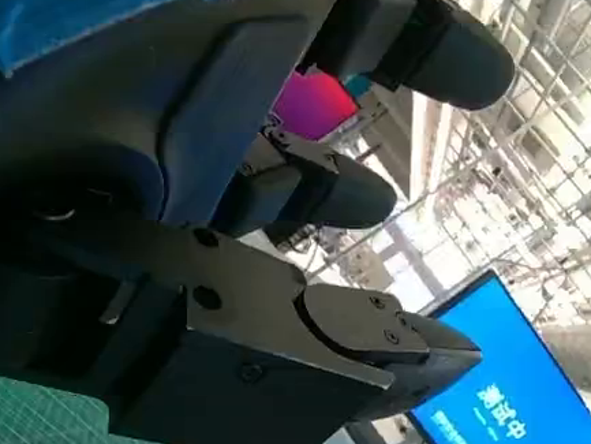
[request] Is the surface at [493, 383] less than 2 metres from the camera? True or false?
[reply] true
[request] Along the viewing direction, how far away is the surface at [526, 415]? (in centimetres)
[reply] ~108.7 centimetres
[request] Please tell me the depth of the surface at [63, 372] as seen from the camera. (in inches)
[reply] ~2.7 inches
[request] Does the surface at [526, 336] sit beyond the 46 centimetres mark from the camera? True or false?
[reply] true
